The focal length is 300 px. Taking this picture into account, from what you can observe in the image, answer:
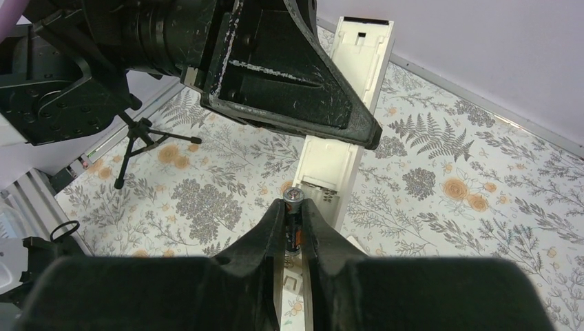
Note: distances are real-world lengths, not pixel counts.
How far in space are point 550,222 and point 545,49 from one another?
0.274 metres

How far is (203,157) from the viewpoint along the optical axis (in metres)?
0.614

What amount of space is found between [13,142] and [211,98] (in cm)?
17.3

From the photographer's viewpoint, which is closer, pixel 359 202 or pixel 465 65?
pixel 359 202

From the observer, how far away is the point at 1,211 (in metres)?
0.619

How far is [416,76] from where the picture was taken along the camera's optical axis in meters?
0.636

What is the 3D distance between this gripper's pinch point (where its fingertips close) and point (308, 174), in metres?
0.020

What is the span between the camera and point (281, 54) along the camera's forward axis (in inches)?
6.19

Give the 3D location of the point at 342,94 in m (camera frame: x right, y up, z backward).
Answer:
(0.024, 0.037, -0.147)

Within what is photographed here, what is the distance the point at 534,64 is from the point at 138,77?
80.2cm

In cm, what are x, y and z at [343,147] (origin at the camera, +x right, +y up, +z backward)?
(2.5, 1.1, -15.3)

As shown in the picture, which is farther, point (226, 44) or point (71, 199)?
point (71, 199)

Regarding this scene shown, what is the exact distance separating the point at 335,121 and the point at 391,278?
0.120 meters

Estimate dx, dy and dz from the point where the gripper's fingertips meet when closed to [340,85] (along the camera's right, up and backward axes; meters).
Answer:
(0.023, 0.059, 0.003)

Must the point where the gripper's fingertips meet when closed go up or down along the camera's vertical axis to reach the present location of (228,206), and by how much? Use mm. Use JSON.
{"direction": "down", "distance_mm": 52}

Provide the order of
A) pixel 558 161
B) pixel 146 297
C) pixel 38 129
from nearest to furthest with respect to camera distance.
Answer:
1. pixel 146 297
2. pixel 38 129
3. pixel 558 161

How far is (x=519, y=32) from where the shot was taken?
0.467m

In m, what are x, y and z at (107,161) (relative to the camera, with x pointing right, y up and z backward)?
(-0.409, 0.016, -0.643)

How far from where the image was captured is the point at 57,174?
66.7 centimetres

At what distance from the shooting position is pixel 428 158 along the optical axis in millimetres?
549

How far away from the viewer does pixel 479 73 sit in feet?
1.863

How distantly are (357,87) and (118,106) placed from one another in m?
0.175

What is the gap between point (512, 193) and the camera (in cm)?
50.2

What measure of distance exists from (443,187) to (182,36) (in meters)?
0.489

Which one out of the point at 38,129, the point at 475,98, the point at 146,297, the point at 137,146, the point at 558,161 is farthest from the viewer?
the point at 137,146

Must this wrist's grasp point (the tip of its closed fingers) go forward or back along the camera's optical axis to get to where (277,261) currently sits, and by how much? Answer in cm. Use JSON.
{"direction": "back", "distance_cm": 4.5}
